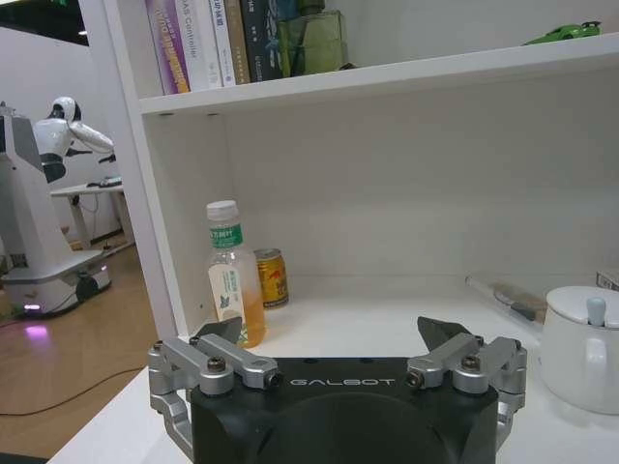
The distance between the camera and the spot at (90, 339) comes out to 7 feet.
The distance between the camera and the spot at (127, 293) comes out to 9 feet.
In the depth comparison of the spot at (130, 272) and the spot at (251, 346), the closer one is the spot at (251, 346).
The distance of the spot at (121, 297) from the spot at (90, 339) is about 2 feet.
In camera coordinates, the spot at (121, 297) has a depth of 9 feet.
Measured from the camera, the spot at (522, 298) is 2 feet away.
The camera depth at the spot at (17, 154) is 7 feet.
